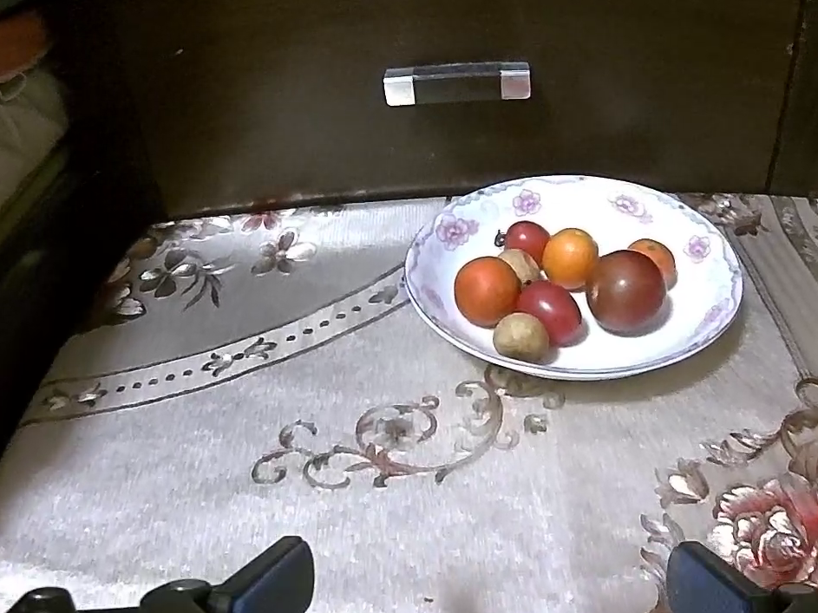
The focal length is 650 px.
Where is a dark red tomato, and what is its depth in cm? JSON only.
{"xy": [627, 291], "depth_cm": 30.8}
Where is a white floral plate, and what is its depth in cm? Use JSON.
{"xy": [709, 249], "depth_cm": 34.4}
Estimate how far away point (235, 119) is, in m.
0.38
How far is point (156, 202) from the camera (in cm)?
41.6
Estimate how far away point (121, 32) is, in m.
0.32
